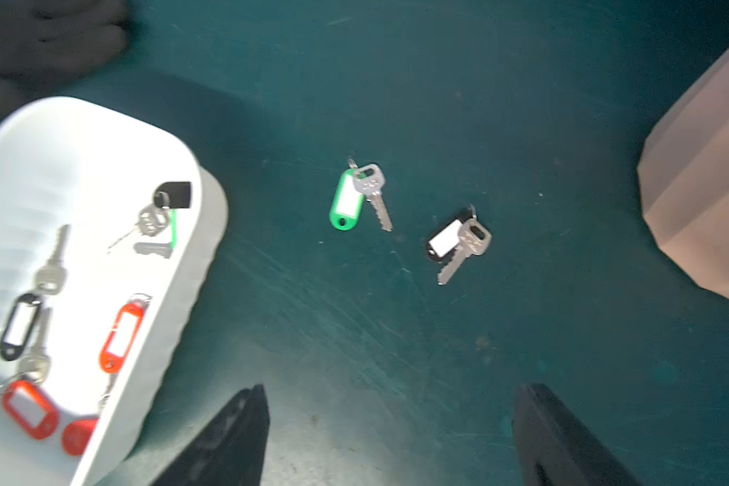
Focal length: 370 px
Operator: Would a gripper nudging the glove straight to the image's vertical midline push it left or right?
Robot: right
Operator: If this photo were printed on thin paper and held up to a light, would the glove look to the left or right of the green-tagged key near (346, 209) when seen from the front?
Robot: left
